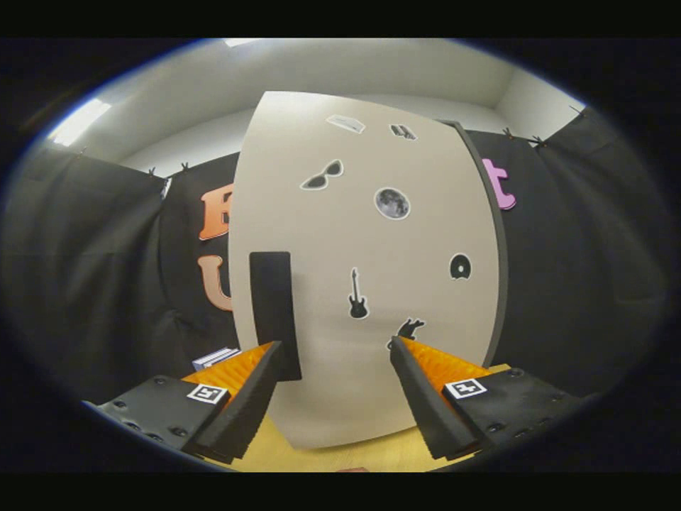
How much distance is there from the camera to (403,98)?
1.36 meters

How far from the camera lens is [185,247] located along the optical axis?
3.189 feet

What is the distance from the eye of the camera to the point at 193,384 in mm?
73

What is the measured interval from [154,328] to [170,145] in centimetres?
188.4

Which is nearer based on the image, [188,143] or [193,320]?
[193,320]

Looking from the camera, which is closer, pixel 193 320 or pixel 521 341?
pixel 521 341

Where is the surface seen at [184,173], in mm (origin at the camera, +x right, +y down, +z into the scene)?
(-925, -574, 1077)

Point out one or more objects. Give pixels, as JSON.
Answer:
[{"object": "closed beige sticker-covered cabinet door", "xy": [365, 284]}, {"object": "wooden tabletop", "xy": [358, 454]}]

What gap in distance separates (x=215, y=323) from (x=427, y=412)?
1.08m

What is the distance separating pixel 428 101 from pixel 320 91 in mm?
834

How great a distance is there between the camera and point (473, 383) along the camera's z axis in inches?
2.99

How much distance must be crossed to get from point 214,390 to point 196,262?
1080mm

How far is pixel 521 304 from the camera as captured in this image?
2.316ft

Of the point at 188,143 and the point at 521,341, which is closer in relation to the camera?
the point at 521,341

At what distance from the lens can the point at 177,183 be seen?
3.493 feet

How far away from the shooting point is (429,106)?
51.86 inches

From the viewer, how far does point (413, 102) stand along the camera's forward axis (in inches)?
52.86

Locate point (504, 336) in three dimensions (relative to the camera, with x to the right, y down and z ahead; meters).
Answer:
(0.667, 0.362, 0.713)
